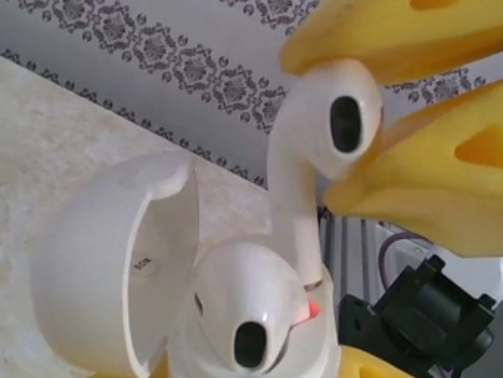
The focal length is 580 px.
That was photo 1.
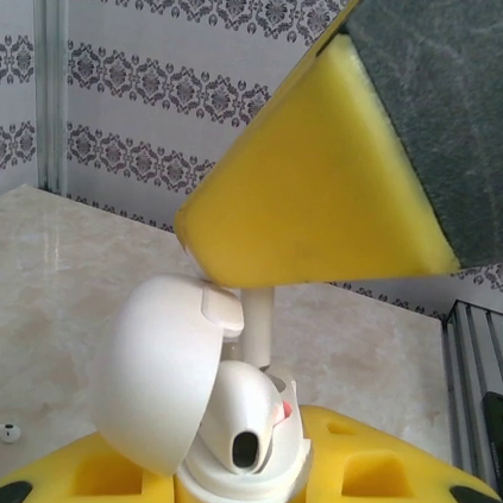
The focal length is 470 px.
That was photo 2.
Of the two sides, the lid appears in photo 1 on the left.
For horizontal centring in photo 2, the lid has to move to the right.
